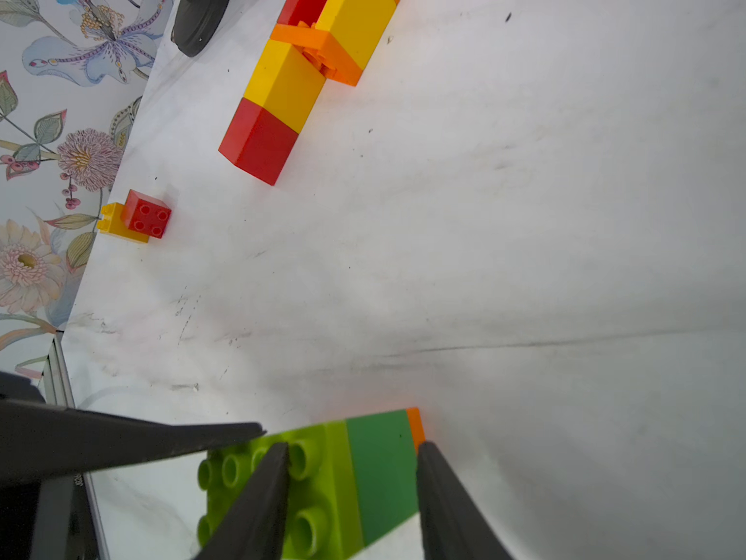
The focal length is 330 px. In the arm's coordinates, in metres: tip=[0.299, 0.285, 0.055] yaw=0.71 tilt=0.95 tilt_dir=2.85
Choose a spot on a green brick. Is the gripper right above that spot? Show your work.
Green brick: pixel (379, 433)
Going straight down, the gripper lands at: (355, 467)
Gap right in the image ≈ 0.002 m
Gap up in the image ≈ 0.008 m
Image right, in the arm's axes = (cos(yaw), sin(yaw)) = (cos(0.71), sin(0.71)) = (0.758, 0.652)
Image up, in the arm's axes = (-sin(yaw), cos(yaw)) = (-0.652, 0.758)
Move = gap right · image right + gap up · image up = 0.002 · (0.758, 0.652) + 0.008 · (-0.652, 0.758) = (-0.004, 0.007) m
Target = tip + move = (0.299, 0.285) + (-0.004, 0.007) = (0.295, 0.292) m
Length of the move = √((-0.004)² + 0.007²) = 0.008 m
Lined up (within 0.02 m)? 0.008 < 0.02, so yes
